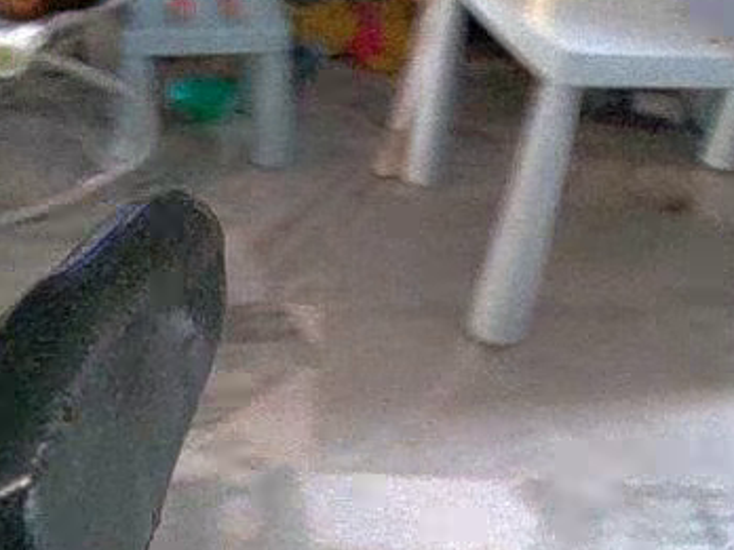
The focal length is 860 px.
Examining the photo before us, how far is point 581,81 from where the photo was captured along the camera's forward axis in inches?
38.11

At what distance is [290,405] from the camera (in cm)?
108.7

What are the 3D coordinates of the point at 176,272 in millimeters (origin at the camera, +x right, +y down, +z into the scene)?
(-19, 0, 88)

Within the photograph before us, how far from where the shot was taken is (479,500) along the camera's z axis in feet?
3.28

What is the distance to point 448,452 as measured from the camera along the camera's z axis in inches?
41.26

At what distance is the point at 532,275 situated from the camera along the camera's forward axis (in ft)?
3.71

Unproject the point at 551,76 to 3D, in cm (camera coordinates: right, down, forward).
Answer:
(21.2, -22.8, 96.3)

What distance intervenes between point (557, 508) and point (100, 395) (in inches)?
39.03

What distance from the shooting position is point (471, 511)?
0.99m

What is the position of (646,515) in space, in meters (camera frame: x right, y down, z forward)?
(0.322, 0.276, 0.998)

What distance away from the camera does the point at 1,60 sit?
1.22m

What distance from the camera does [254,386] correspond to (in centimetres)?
110.8

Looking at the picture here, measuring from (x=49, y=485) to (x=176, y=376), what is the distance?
1.00 inches

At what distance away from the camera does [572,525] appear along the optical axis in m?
0.98
